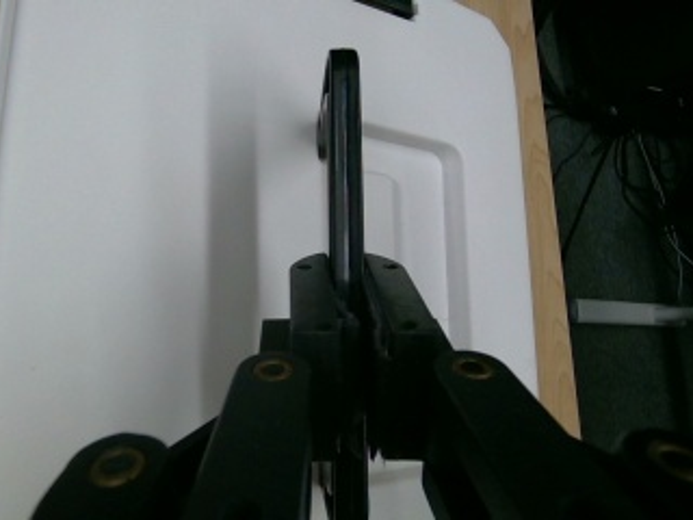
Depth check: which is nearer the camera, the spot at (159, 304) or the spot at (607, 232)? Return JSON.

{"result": "spot at (159, 304)"}

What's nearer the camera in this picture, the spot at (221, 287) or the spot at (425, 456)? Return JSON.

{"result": "spot at (425, 456)"}

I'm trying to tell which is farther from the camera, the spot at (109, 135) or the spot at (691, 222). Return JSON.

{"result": "spot at (691, 222)"}

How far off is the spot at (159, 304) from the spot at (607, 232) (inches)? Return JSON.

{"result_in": 60.2}

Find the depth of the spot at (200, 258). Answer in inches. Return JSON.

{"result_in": 6.9}

